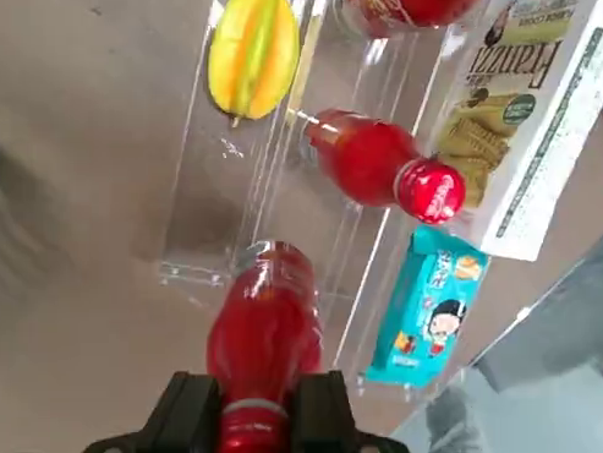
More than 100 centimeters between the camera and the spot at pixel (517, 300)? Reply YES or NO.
NO.
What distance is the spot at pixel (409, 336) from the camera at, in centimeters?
32.4 centimeters.
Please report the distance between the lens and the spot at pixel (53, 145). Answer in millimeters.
414 millimeters.
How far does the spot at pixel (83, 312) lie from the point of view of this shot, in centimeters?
46.4 centimeters.
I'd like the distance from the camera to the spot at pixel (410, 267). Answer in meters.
0.323 meters.
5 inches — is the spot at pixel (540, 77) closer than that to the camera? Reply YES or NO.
NO.
